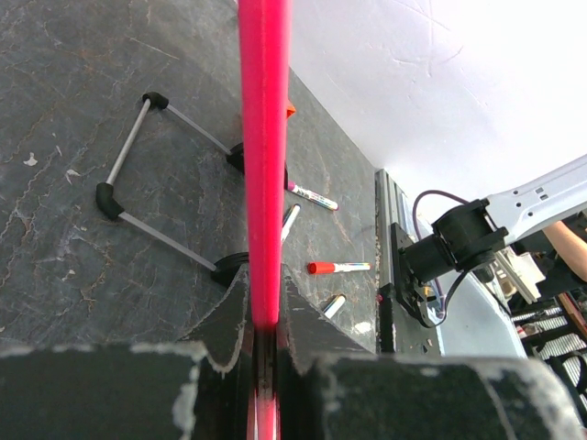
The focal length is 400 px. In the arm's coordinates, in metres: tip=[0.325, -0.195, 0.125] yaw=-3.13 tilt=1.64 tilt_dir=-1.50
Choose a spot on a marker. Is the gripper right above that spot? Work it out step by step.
Marker: at (293, 188)
Going straight down, the gripper lands at: (117, 374)
Error right in the picture ~ 0.150 m
Error up in the picture ~ 0.272 m
Picture right, in the arm's axes = (cos(yaw), sin(yaw)) = (cos(-3.13), sin(-3.13)) = (-1.000, -0.012)
Picture up, in the arm's axes = (-sin(yaw), cos(yaw)) = (0.012, -1.000)
Move = error right * picture right + error up * picture up = 0.150 * (-1.000, -0.012) + 0.272 * (0.012, -1.000) = (-0.147, -0.274) m
Target = tip + move = (0.325, -0.195) + (-0.147, -0.274) = (0.178, -0.469) m
Distance to move = sqrt((-0.147)**2 + (-0.274)**2) = 0.311 m
Lined up (within 0.02 m)? 0.311 >= 0.02, so no
